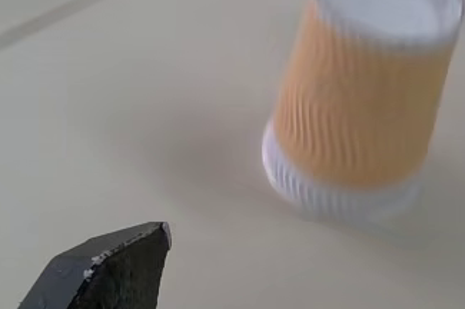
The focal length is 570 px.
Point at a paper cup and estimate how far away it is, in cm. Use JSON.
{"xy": [358, 86], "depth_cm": 19.7}
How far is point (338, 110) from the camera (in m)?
0.204
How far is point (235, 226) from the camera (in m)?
0.229
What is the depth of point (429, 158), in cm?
26.5
